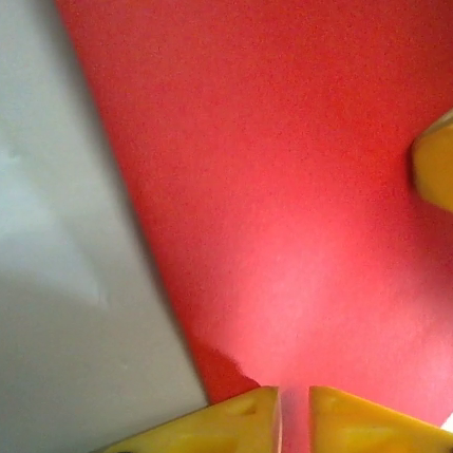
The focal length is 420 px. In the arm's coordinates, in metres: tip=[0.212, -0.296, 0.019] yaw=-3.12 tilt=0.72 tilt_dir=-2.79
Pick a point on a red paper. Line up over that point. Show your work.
Red paper: at (263, 120)
Where the gripper would land: (281, 399)
Gap right in the image ≈ -0.005 m
Gap up in the image ≈ 0.062 m
Image right, in the arm's axes = (cos(yaw), sin(yaw)) = (cos(-3.12), sin(-3.12)) = (-1.000, -0.022)
Image up, in the arm's axes = (-sin(yaw), cos(yaw)) = (0.022, -1.000)
Move = gap right × image right + gap up × image up = -0.005 × (-1.000, -0.022) + 0.062 × (0.022, -1.000) = (0.006, -0.062) m
New position = tip + move = (0.212, -0.296) + (0.006, -0.062) = (0.218, -0.358) m
Length of the move = √(0.006² + (-0.062)²) = 0.062 m
Lined up before moving (within 0.02 m)? 0.062 ≥ 0.02, so no
